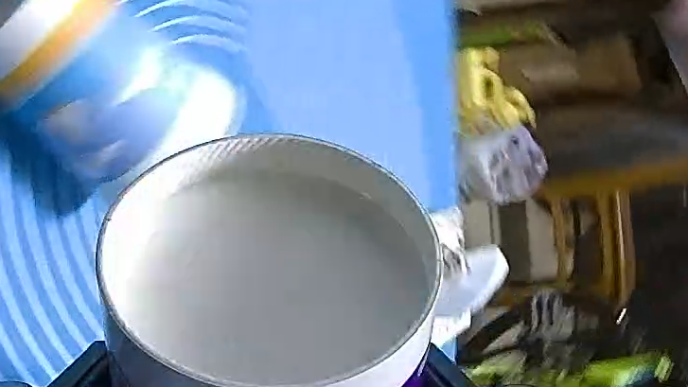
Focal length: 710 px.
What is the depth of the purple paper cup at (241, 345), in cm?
10.1
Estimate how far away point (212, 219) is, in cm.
10.8
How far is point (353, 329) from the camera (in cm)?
9.5
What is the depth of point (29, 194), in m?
0.243
